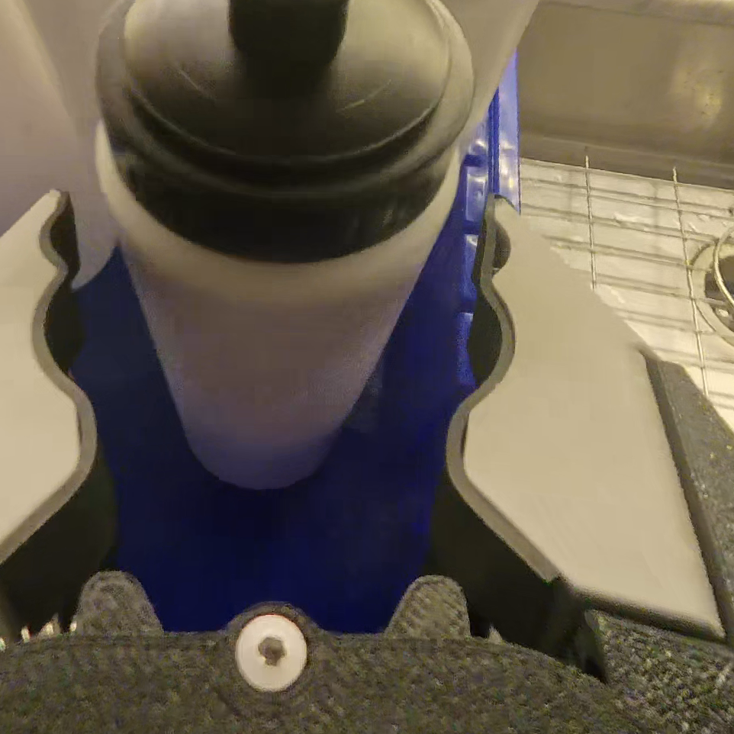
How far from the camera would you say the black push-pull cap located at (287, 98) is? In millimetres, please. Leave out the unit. 86
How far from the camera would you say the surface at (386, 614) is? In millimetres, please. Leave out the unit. 267
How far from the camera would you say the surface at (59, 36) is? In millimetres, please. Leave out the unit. 156
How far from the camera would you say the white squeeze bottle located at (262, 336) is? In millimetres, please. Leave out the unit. 122
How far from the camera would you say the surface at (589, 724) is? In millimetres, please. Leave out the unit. 56
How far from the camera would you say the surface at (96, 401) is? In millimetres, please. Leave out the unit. 273
